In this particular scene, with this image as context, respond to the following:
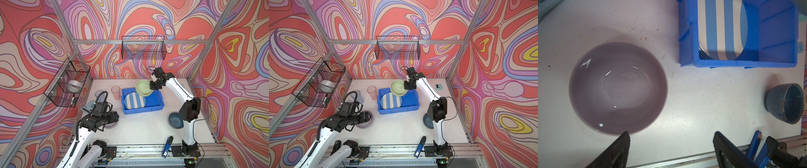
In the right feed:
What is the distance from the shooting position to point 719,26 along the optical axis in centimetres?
25.7

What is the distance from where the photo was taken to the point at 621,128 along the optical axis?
183 mm

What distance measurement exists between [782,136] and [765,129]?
0.13 m

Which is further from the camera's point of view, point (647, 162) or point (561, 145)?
point (647, 162)

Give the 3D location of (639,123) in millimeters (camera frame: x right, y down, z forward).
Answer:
(-66, 73, 196)

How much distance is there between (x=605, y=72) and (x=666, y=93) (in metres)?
0.14

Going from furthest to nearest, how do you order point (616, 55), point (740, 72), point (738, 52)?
point (740, 72)
point (738, 52)
point (616, 55)

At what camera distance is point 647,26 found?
9.51 inches

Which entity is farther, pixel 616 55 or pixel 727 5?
pixel 727 5

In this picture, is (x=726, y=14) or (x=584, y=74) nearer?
(x=584, y=74)

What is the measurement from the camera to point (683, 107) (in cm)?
28.2

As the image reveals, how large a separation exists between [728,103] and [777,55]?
0.22 metres

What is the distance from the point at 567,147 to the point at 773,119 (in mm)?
690

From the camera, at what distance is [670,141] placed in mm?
272

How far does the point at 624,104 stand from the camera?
0.760 feet

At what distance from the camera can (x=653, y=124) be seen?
25.6 cm

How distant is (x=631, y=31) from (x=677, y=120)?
0.25 meters

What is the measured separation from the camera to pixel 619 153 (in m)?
0.08

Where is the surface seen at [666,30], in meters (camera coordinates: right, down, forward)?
(-0.015, -0.135, 0.258)

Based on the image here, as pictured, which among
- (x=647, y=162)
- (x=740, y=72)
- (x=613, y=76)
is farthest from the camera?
(x=740, y=72)

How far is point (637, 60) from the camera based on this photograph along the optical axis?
214 mm

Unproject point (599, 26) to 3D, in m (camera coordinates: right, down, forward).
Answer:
(-0.158, -0.117, 0.208)

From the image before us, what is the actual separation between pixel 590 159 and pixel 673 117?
7.92 inches
